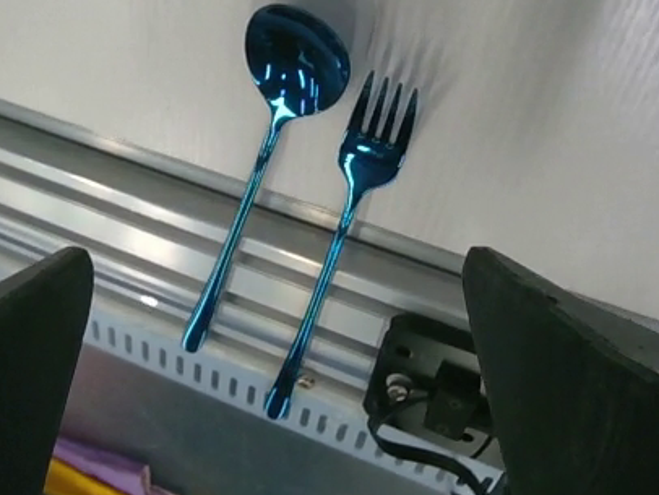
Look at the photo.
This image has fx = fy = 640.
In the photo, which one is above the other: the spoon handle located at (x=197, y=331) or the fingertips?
the fingertips
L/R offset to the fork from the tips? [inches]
right by 1.3 inches
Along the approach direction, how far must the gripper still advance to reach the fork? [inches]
approx. 3.0 inches
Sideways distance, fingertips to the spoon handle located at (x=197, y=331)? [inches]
left by 1.8 inches
